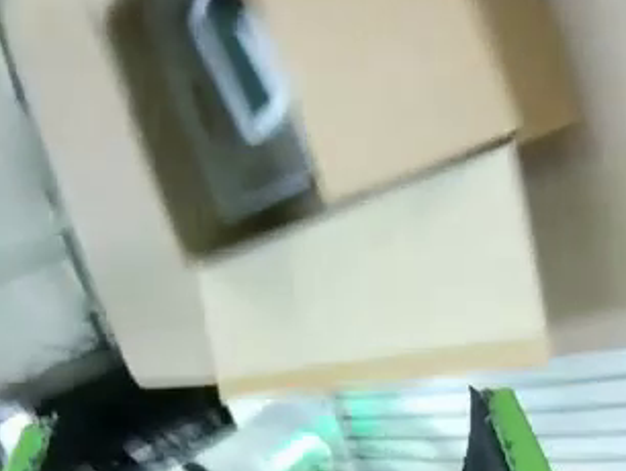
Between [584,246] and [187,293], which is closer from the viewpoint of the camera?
[584,246]

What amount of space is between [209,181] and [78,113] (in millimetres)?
356

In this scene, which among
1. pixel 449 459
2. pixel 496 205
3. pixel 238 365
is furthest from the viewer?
pixel 449 459

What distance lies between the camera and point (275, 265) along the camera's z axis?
22.85 inches

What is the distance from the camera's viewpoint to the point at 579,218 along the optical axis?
0.509 m

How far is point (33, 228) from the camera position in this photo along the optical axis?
9.481 feet

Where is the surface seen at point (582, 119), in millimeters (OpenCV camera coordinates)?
(185, -79, 486)

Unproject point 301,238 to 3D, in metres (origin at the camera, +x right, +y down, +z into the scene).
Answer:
(-0.008, 0.002, 0.555)

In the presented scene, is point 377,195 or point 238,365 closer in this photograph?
point 377,195

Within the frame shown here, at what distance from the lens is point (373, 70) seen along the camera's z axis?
0.464 m

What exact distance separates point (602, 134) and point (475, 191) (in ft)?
0.394

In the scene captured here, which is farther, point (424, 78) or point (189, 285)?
point (189, 285)

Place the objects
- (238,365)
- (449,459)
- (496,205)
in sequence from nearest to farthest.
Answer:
(496,205) < (238,365) < (449,459)

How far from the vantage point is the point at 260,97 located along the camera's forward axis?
0.635 metres

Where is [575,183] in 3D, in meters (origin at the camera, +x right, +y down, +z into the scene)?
(0.185, -0.037, 0.503)

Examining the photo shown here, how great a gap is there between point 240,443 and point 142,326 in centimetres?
20.8

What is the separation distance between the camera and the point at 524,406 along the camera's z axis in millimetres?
744

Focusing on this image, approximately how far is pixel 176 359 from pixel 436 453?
13.93 inches

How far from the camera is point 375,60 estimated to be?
18.11 inches

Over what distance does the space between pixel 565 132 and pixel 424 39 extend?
0.135 metres

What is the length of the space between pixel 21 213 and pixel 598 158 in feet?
9.234

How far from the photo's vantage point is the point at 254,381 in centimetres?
61.1

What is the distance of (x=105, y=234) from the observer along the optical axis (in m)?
0.994
